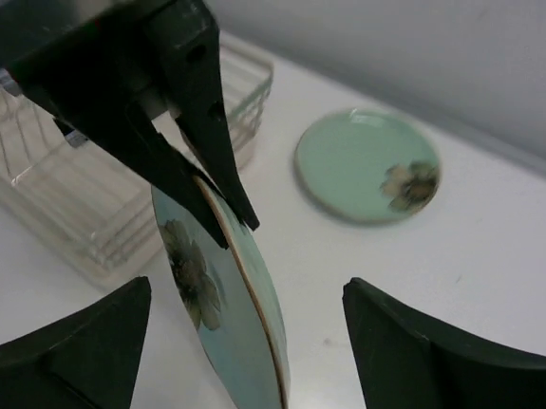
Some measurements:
I'm curious how wide the flat mint plate @ [368, 166] is. Report lengths in centimeters. Return JSON. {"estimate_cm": 19.8}
